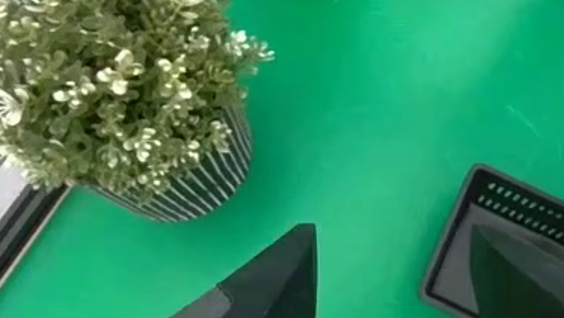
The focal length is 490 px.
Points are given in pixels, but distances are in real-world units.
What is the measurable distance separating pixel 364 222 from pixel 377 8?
0.704 ft

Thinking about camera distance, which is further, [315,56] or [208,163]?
[315,56]

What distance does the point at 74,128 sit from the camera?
0.261 metres

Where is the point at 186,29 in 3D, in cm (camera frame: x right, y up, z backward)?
(-5.0, 7.0, -27.1)

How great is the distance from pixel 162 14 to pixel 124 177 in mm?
87

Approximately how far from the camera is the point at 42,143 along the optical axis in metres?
0.254

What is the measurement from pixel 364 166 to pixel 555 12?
0.829 feet

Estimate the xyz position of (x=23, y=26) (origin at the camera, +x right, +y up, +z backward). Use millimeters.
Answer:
(-115, 60, -236)

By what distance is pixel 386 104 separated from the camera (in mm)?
440

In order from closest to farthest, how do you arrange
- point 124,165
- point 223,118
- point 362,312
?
point 124,165, point 223,118, point 362,312

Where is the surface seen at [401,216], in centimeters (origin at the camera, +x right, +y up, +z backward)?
(10.2, -4.9, -40.6)

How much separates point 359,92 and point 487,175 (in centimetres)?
14.6

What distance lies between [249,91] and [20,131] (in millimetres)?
238

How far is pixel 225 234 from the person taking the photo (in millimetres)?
418

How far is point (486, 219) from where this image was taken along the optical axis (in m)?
0.390

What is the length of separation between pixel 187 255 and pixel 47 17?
23.5 cm

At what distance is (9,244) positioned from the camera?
0.420m

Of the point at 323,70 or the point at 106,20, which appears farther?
the point at 323,70

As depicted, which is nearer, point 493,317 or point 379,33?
point 493,317

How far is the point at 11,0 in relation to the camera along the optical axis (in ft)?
0.784

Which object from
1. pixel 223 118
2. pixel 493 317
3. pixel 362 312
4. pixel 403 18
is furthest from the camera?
pixel 403 18

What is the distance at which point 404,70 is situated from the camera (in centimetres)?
45.0

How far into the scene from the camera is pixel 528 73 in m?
0.435
